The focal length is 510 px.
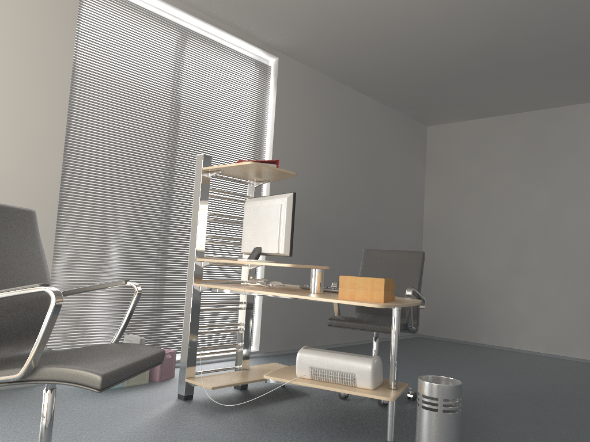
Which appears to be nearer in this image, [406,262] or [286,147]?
[406,262]

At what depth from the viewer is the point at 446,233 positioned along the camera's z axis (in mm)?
7009

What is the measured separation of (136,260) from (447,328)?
4514 millimetres

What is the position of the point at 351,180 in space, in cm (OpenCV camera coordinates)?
(66, -47, 597)

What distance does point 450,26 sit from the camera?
4357 millimetres

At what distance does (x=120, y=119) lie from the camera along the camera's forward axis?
12.8 feet

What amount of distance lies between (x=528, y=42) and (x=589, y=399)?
9.96 feet

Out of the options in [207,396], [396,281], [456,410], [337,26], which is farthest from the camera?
[337,26]

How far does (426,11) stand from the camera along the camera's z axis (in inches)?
163

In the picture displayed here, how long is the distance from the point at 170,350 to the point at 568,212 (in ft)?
15.8

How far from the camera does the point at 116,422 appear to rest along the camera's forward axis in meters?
2.70

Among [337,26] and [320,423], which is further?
[337,26]

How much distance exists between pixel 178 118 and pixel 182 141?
20cm

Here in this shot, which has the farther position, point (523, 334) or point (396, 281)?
point (523, 334)

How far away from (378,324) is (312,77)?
3.10 meters

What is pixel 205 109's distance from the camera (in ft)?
14.7

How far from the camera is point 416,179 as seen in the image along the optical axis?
7132 mm

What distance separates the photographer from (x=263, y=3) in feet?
13.6

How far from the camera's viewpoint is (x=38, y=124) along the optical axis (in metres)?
3.37

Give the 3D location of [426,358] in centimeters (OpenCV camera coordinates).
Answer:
(137, 143, 533)

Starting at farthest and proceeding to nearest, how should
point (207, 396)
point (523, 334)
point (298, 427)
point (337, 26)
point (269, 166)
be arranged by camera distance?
point (523, 334) > point (337, 26) > point (207, 396) > point (269, 166) > point (298, 427)

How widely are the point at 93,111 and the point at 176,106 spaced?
0.74 m

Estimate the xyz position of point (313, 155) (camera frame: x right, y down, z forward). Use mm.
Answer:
(194, -706, 5467)
